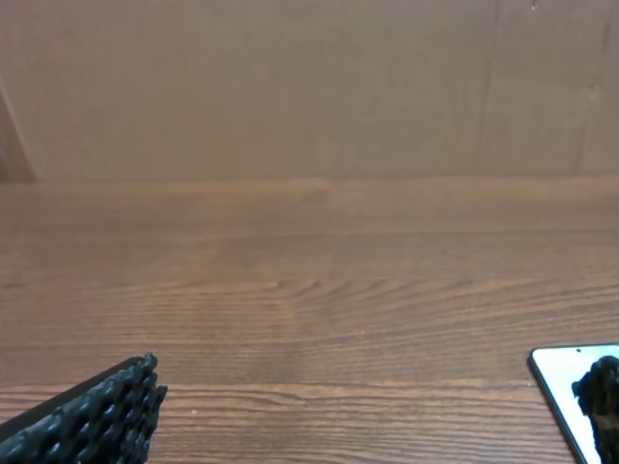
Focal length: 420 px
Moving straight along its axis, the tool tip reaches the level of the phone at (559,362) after 16.2 cm.
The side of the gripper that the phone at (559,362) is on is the right.
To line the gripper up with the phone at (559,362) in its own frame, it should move 14.7 cm right and 14.7 cm down.
